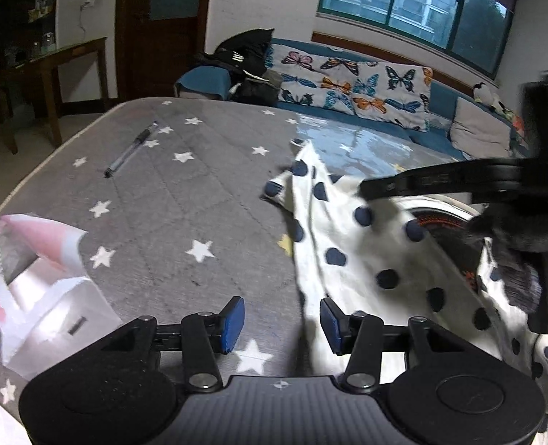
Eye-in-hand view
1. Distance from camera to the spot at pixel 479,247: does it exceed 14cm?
yes
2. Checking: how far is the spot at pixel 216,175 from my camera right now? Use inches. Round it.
12in
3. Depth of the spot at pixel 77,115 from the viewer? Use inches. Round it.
82in
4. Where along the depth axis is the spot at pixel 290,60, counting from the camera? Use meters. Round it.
1.54m
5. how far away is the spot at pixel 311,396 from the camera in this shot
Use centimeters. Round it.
5cm
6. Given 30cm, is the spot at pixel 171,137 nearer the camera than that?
no
